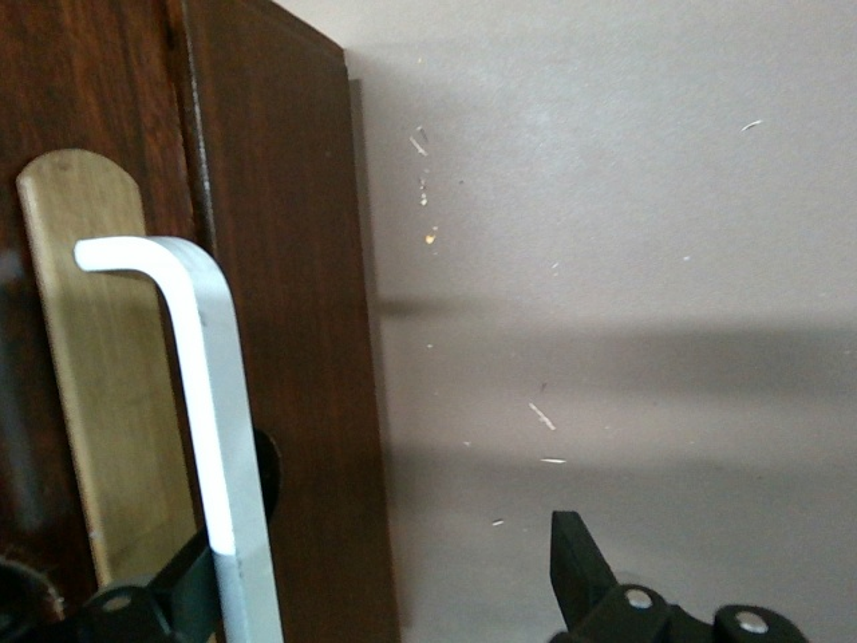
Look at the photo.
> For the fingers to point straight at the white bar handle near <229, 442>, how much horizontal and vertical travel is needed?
It needs 37 millimetres left and 39 millimetres up.
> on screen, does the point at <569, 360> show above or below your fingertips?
In the photo, the point at <569, 360> is above the fingertips.
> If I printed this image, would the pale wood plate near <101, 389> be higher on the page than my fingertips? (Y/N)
Y.
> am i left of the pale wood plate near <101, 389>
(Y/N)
N
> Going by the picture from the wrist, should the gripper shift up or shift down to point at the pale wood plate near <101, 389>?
Up, as the camera sees it.
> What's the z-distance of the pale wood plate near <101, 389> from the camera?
I'd say 129 millimetres.
